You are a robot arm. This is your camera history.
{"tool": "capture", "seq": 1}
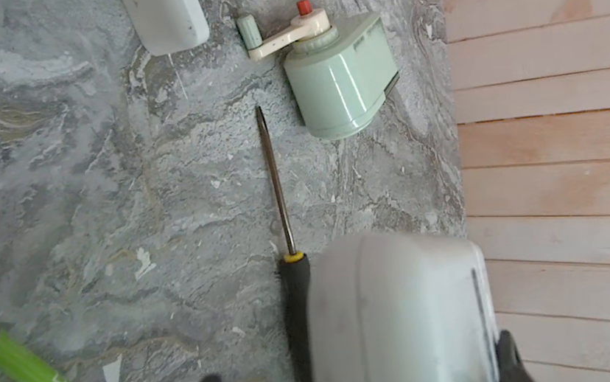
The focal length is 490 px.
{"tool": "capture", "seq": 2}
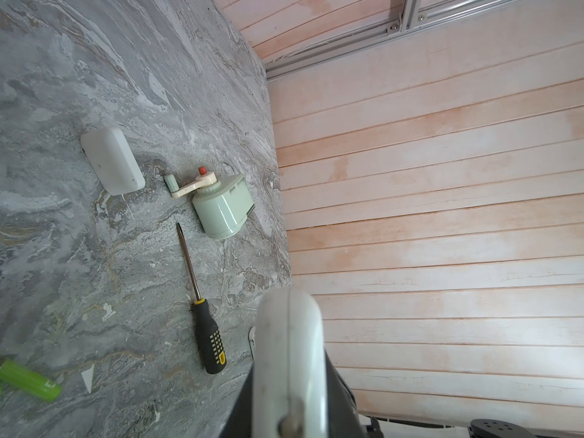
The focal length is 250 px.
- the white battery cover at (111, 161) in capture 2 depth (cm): 21.3
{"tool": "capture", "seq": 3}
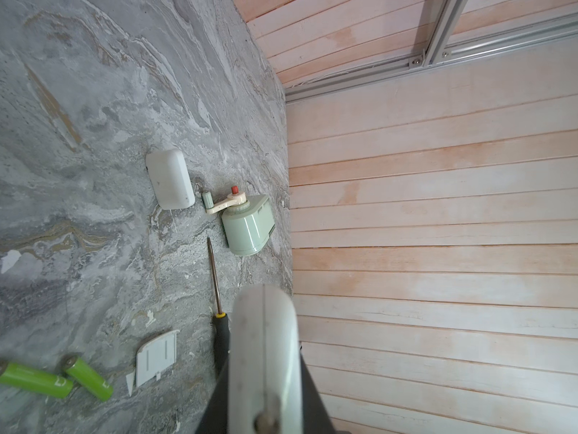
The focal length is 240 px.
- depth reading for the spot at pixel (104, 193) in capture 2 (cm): 22.8
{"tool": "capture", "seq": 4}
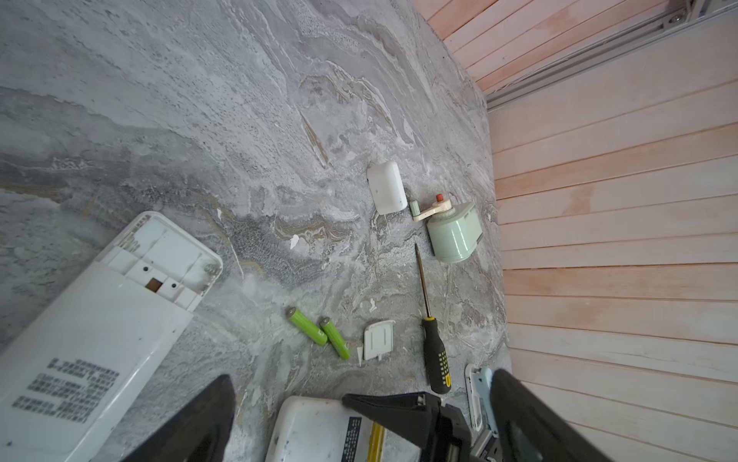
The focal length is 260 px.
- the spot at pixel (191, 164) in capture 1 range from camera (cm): 29.2
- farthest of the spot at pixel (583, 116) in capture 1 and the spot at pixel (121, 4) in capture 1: spot at pixel (583, 116) in capture 1
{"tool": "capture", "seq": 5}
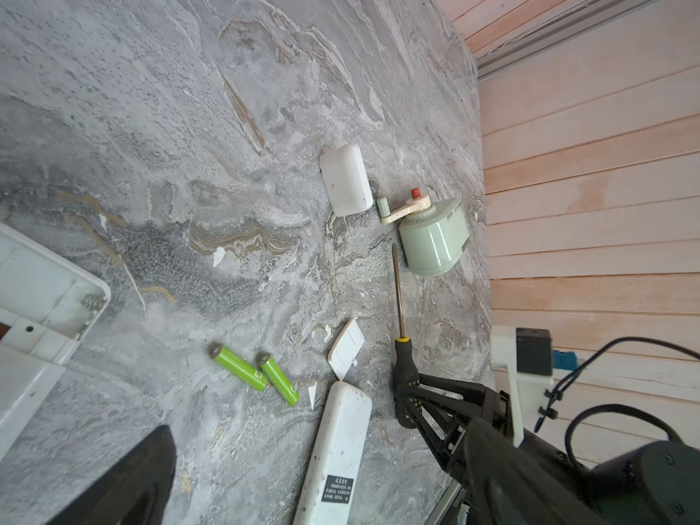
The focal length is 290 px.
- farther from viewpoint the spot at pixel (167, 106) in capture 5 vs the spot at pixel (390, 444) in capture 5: spot at pixel (390, 444) in capture 5
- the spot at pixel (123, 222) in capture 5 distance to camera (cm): 14.1
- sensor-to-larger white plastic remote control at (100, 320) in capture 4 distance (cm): 12.4
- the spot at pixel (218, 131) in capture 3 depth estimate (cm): 35.2
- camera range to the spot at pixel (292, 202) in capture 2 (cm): 76.5
